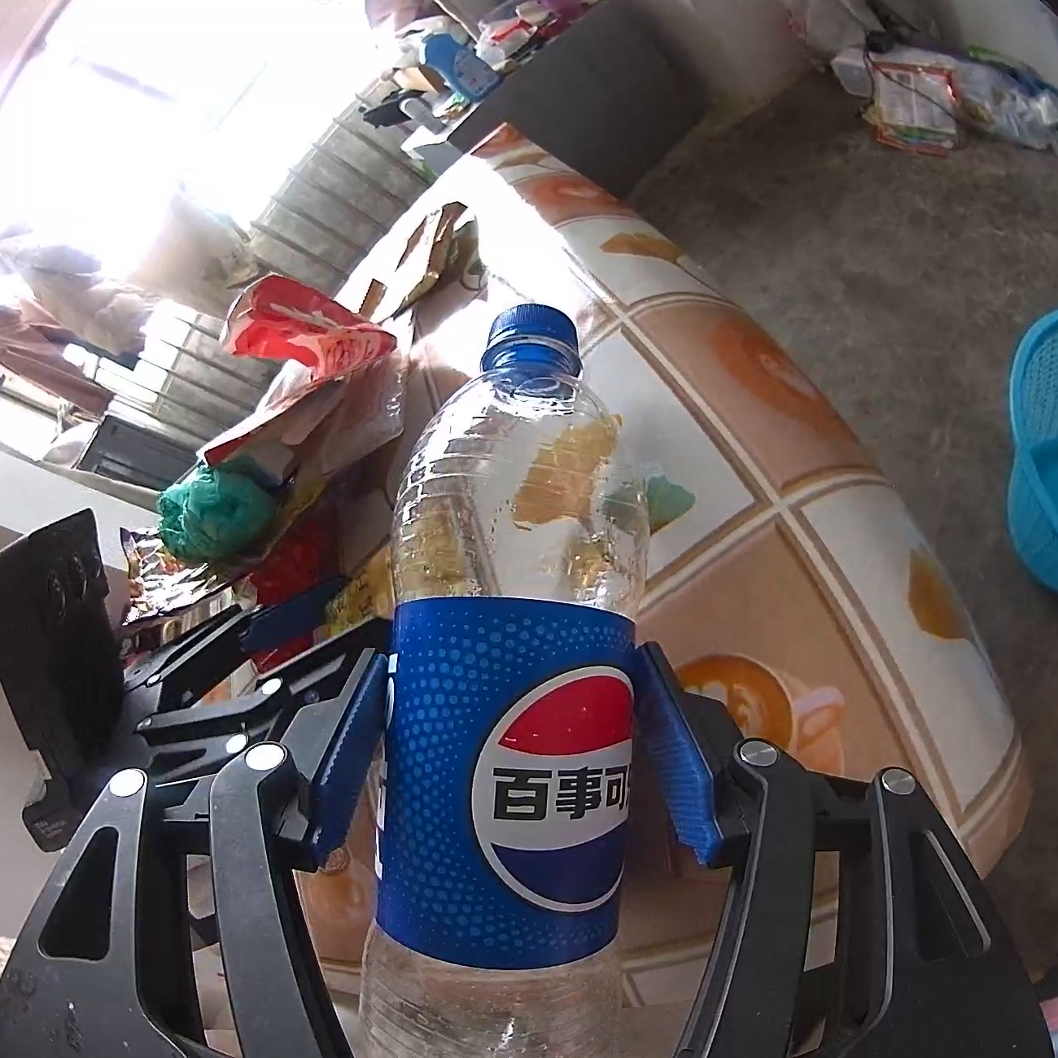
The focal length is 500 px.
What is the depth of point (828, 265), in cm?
58.4
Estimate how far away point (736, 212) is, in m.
0.73
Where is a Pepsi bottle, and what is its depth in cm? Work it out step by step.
Position in the image: (522, 509)
Edges: (391, 677), (631, 691)
Size in pixels = sqrt((631 - 391)^2 + (691 - 677)^2) = 240 px
Actual size ≈ 5.5 cm
Depth = focal length * actual size / size in pixels = 500 * 5.5 / 240 = 11.5 cm
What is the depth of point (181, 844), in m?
0.06
